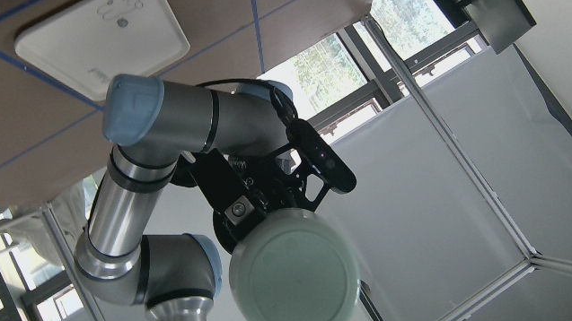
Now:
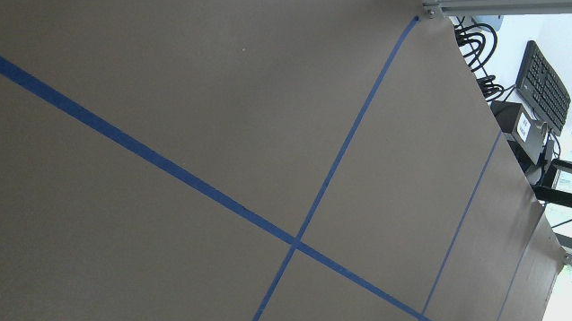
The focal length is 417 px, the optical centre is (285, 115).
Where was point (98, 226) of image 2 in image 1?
out of view
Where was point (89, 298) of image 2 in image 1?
out of view
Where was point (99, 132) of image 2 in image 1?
out of view
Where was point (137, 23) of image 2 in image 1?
out of view
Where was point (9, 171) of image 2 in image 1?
out of view
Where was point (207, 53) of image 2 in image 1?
out of view
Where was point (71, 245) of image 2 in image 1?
out of view
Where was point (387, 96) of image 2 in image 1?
out of view
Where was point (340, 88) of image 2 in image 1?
out of view
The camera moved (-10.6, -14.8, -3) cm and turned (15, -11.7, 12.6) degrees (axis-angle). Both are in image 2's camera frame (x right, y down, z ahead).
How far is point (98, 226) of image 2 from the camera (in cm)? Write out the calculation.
In image 1: out of view, so can't triangulate
Estimated depth ≈ 34.3 cm
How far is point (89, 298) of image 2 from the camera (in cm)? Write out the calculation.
In image 1: out of view, so can't triangulate
Estimated depth ≈ 34.7 cm
